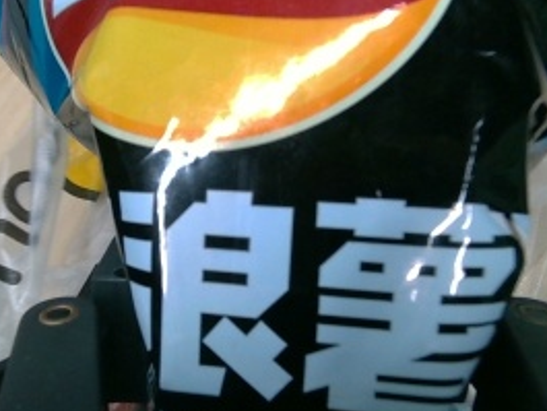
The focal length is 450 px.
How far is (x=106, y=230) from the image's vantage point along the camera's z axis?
0.248 meters

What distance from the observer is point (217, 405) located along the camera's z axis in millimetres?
66

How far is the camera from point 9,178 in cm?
18.5

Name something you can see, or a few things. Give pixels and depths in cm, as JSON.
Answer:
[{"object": "chip bag", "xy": [300, 219], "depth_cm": 5.9}]

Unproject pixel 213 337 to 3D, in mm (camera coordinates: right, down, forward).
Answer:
(-9, 19, 63)

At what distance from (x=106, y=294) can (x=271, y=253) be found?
3.3 centimetres

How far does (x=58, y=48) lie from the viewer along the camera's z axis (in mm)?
64

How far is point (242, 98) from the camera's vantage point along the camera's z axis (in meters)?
0.058

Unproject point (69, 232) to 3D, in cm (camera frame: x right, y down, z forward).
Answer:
(-12.1, 1.6, 25.3)

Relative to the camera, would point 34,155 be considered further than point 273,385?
Yes

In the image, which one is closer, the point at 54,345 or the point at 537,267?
the point at 54,345

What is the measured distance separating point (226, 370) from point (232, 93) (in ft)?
0.128

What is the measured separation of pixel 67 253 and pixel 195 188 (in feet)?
0.729

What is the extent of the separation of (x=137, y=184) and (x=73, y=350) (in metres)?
0.026

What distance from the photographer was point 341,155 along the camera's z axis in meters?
0.058

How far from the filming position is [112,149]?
0.198ft

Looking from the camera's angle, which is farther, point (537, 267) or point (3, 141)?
point (3, 141)

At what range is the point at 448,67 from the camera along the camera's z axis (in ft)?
0.187
